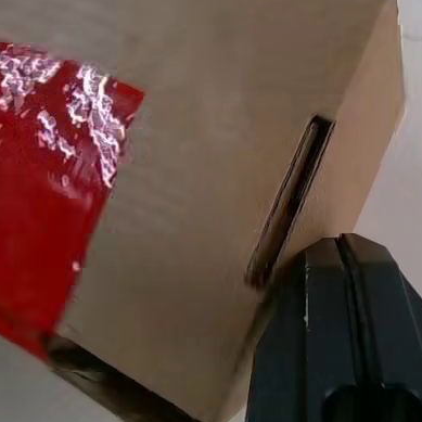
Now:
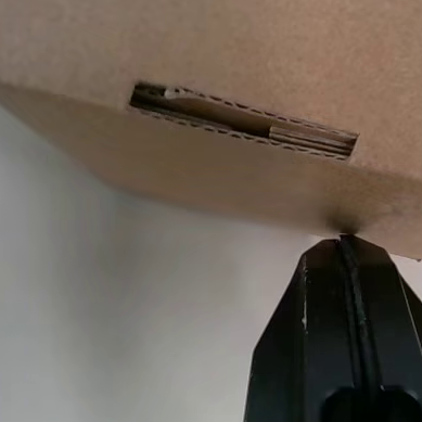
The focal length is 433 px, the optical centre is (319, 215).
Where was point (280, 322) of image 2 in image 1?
on the gripper
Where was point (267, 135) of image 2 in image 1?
moved
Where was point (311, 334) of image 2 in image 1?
on the gripper
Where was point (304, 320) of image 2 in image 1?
on the gripper
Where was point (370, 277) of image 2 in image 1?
on the gripper
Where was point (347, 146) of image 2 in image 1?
moved
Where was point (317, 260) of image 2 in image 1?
on the gripper
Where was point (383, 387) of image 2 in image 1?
on the gripper
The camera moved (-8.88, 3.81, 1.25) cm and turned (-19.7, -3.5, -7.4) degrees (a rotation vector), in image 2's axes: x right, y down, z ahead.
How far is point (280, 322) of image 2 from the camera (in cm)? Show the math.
Same point in image 1: it moves with the camera, so can't triangulate
Estimated depth ≈ 6.7 cm
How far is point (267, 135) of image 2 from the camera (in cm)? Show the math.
Same point in image 1: it moved, so can't triangulate
Estimated depth ≈ 6.4 cm
